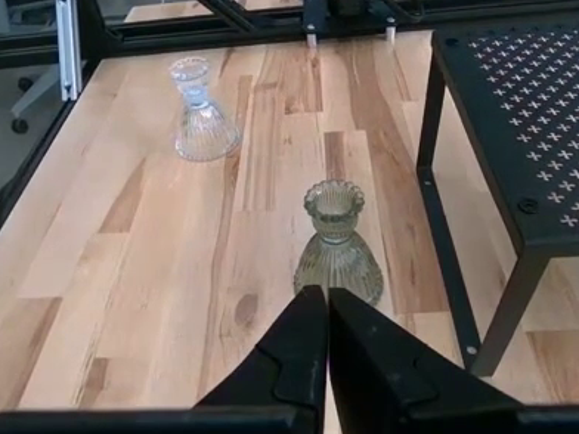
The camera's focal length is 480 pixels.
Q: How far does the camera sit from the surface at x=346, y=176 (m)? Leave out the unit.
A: 0.464
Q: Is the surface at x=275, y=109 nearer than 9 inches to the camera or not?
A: No.
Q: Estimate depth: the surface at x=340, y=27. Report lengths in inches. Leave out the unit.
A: 25.4
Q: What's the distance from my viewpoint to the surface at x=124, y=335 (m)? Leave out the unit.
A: 0.362
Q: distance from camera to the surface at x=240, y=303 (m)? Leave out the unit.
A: 0.372
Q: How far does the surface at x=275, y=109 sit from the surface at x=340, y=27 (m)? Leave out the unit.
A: 0.180
